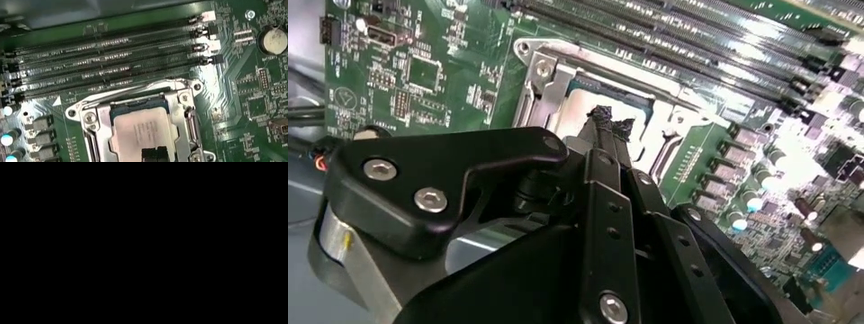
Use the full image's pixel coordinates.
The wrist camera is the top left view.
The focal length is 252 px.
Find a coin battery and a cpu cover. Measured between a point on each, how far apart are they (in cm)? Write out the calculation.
Coin battery: at (272, 38), depth ≈ 19.0 cm
Cpu cover: at (187, 126), depth ≈ 18.4 cm
Offset across the image ≈ 9.3 cm
Depth offset = 19.0 - 18.4 = 0.6 cm
Straight-line distance = sqrt(offset across the image^2 + depth offset^2) = sqrt(9.3^2 + 0.6^2) = 9.3 cm
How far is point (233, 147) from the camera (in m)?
0.19
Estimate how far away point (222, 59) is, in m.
0.19
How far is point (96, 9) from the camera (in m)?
0.16
